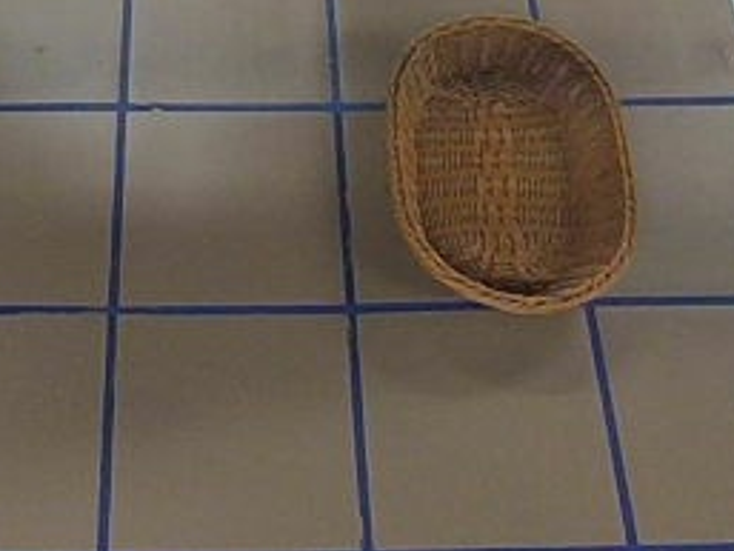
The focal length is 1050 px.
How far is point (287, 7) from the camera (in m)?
1.255
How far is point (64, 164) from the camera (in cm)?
114.7
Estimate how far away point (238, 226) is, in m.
1.112
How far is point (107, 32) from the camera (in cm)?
123.4
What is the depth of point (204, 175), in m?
1.141
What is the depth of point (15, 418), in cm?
100.8
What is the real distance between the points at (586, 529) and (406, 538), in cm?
16.3
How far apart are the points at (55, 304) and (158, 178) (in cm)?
17.6
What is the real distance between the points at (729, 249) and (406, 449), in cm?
40.3
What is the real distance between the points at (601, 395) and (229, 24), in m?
0.572
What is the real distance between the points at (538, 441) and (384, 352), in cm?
16.4
